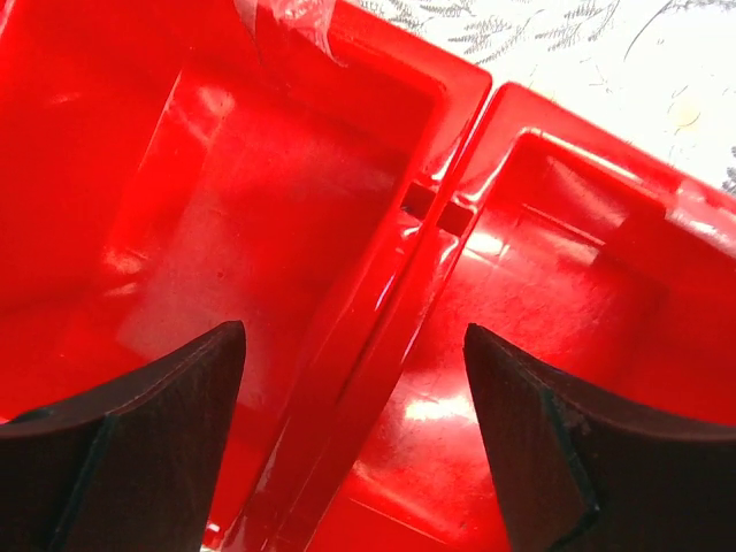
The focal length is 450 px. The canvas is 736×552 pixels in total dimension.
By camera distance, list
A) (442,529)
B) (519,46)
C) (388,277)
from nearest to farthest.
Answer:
1. (388,277)
2. (519,46)
3. (442,529)

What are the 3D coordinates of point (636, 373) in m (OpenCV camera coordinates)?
(0.115, 0.038, 0.184)

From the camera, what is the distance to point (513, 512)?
9.9 cm

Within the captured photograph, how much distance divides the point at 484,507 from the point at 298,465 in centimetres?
11.4

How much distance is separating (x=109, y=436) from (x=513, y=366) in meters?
0.081

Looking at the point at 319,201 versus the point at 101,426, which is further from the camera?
the point at 319,201

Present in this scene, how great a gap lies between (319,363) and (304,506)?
0.134 ft

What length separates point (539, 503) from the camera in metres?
0.085

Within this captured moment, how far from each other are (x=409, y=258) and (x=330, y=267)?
74 mm

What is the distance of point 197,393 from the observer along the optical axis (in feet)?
0.333

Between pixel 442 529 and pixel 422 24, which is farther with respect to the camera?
pixel 442 529

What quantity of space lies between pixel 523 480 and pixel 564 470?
2.0 cm

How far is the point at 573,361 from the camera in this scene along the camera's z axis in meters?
0.189

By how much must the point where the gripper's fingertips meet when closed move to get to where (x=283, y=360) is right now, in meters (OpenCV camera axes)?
(-0.031, 0.016, 0.044)

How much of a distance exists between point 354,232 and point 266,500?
0.105 meters

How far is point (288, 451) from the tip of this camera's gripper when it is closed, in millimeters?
43

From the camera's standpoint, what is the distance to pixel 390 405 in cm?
19.4

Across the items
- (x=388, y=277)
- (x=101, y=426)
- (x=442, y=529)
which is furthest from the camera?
(x=442, y=529)

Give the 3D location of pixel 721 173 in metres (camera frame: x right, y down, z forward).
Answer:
(0.147, -0.043, 0.181)

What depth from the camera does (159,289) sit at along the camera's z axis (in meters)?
0.192

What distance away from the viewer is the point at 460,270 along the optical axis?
188 millimetres

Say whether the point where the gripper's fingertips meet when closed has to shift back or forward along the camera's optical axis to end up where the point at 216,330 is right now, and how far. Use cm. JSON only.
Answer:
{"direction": "back", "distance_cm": 1.9}

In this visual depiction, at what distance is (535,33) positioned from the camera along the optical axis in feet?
0.583

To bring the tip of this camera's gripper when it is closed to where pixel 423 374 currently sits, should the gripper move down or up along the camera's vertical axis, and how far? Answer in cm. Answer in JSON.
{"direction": "down", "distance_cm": 2.2}

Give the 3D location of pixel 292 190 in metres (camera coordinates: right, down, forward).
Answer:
(-0.027, -0.037, 0.186)

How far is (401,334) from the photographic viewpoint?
0.120 metres

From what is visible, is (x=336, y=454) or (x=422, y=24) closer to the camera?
(x=336, y=454)
